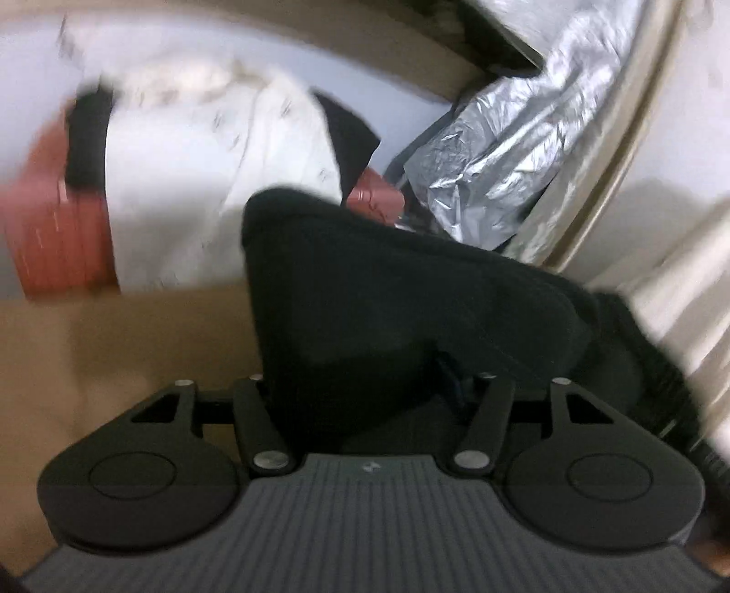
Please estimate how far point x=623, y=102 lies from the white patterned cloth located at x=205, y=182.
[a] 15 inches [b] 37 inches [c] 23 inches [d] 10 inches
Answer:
b
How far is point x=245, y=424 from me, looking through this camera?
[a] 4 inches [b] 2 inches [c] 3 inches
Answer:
c
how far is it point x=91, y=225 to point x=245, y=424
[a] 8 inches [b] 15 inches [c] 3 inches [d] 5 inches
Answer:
a
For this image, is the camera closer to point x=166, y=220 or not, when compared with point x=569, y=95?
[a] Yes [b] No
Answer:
a
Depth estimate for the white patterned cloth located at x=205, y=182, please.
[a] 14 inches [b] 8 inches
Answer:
b
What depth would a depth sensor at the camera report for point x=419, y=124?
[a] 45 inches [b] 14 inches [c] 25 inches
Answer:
c
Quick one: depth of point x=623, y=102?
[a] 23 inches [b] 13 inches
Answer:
a
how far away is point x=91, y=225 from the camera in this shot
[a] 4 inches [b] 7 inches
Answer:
b
